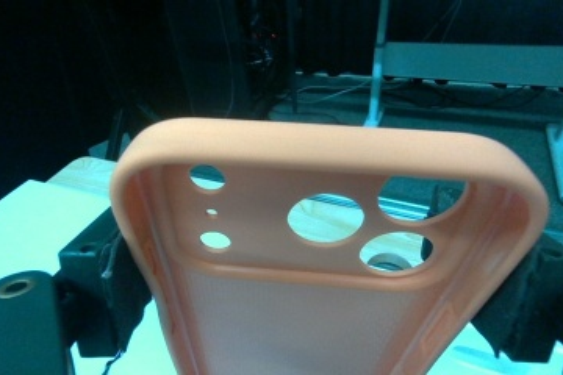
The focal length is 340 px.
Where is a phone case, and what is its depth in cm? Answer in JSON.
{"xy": [322, 258], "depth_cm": 7.7}
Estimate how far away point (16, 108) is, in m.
1.103
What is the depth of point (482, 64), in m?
1.321
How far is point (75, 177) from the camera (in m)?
0.561
